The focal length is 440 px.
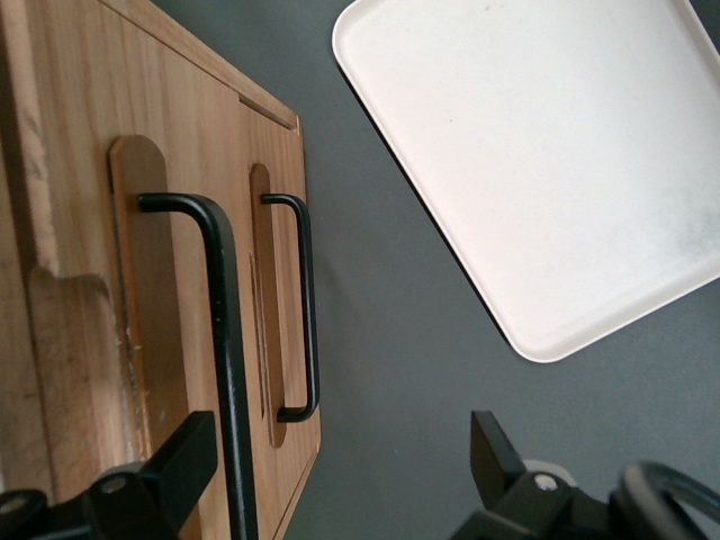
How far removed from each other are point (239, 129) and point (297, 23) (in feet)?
0.661

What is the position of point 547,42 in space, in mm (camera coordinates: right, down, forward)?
(160, -202, 380)

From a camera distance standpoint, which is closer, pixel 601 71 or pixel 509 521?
pixel 509 521

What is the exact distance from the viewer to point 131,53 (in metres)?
0.162

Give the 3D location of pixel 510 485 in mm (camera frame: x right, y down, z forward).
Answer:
(35, 52, 104)

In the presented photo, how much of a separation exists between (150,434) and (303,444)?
25.6 cm

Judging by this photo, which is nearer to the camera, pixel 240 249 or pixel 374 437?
pixel 240 249

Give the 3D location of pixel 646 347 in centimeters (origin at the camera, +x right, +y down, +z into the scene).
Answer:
(26.6, 7.3, 40.7)

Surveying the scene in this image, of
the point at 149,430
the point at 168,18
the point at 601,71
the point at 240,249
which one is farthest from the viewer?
the point at 601,71

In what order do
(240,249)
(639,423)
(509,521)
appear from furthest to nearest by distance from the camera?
(639,423) → (240,249) → (509,521)

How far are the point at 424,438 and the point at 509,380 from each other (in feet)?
0.349

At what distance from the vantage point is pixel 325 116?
41.5cm

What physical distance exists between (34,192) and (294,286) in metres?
0.251

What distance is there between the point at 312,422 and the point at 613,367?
298 millimetres

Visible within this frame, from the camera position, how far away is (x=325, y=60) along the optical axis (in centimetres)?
40.7

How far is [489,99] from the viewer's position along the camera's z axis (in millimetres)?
393

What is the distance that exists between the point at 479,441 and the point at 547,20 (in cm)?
38.9

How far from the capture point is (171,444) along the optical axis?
0.116 m

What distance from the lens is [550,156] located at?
0.393 metres

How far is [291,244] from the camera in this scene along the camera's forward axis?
367 mm

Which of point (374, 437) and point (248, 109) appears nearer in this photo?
point (248, 109)

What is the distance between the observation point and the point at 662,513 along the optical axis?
0.086 m

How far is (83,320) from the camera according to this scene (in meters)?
0.141
